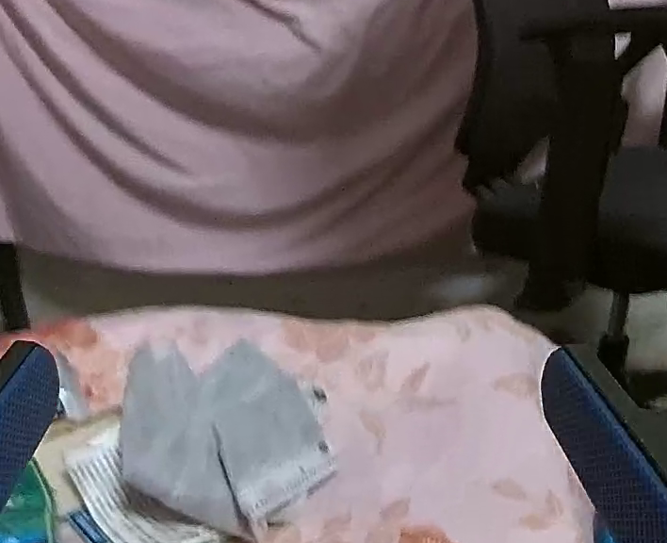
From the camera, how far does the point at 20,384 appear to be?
3.56 inches

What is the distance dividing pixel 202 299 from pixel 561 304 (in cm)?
84.8

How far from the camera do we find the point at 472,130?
617mm

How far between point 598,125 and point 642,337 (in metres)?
0.86

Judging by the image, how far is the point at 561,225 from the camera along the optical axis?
51.3cm

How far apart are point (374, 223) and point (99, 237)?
0.55 metres

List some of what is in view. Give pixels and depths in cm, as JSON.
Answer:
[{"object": "pink draped sheet", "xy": [252, 21], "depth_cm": 95.3}, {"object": "black office chair", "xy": [610, 115], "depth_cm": 45.0}, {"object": "green packet", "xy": [16, 539], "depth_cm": 18.8}, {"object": "grey paper", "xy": [223, 445], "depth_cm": 21.6}]

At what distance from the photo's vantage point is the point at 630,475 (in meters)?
0.08

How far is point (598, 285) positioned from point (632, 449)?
19.94 inches

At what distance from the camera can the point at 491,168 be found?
0.82 meters

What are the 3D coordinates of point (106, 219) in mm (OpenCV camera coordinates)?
(-453, -96, 1098)

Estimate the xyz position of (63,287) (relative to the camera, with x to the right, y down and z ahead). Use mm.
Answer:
(-648, 56, 1299)

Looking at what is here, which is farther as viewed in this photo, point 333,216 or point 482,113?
point 333,216

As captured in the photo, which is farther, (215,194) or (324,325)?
(215,194)

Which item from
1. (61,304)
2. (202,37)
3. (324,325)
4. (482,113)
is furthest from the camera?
(61,304)

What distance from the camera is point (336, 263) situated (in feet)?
3.61

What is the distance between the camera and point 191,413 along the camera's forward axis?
8.72 inches

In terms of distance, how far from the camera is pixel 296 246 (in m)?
1.10
